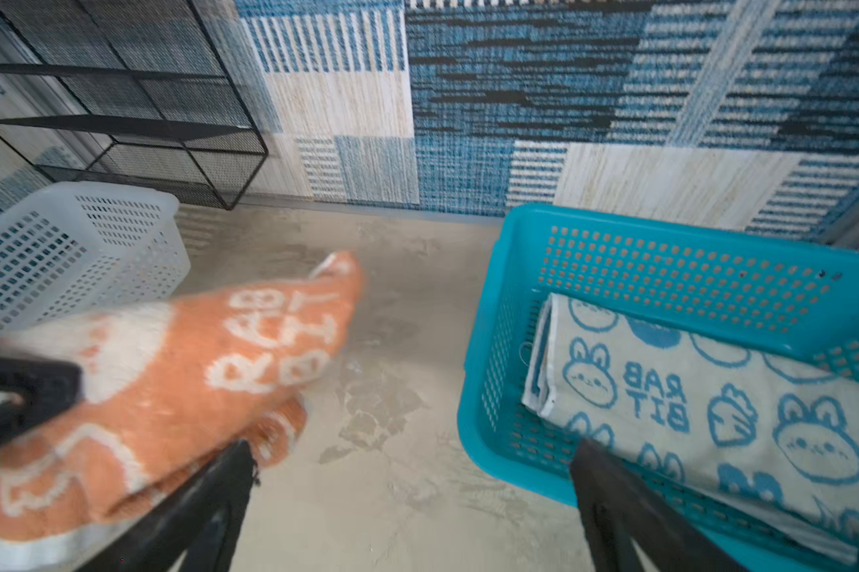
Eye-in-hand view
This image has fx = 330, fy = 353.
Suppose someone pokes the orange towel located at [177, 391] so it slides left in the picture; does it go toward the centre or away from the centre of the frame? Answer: Away from the centre.
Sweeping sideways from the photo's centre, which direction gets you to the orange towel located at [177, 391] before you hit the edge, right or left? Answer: Left.
